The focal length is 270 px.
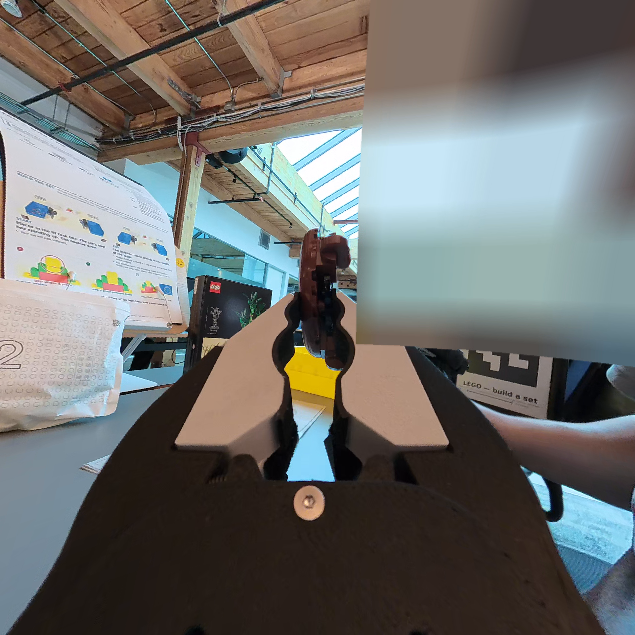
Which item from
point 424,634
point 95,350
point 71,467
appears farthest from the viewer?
point 95,350

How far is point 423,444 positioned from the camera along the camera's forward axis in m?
0.064

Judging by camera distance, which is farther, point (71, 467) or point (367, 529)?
point (71, 467)

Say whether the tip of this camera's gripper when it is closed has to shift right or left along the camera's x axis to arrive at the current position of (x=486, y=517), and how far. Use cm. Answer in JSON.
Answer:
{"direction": "right", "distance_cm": 3.3}

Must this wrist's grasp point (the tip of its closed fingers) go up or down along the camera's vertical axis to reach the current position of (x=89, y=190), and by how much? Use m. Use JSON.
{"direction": "up", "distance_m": 0.230}

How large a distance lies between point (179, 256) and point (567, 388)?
1.193m

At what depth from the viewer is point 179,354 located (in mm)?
3457

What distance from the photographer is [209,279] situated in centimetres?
61.0

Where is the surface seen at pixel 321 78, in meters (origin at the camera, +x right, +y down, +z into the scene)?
(0.037, -2.342, 2.615)

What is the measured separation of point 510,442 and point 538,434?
0.115ft

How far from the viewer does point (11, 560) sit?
0.579 ft

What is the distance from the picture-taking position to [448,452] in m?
0.062

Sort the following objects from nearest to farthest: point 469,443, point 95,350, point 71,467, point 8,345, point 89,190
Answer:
point 469,443
point 71,467
point 8,345
point 95,350
point 89,190

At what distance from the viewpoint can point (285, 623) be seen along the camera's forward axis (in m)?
0.038

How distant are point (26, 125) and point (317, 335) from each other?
2.531 ft

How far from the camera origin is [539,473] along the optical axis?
1.187 ft

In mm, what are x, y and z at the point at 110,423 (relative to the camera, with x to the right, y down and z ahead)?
(-301, 155, 387)

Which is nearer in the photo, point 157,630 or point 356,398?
point 157,630

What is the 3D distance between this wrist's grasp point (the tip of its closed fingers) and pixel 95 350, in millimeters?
422

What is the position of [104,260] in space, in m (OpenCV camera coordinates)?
(-0.404, -0.107, 0.504)

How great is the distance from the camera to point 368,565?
0.140 feet

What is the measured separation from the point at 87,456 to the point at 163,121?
4.532 m

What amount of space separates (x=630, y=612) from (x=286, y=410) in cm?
30.1

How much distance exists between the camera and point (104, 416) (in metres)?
0.406

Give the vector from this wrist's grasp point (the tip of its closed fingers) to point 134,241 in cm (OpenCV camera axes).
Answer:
(-38.8, -14.7, 41.3)

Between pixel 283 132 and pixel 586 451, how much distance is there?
11.153ft
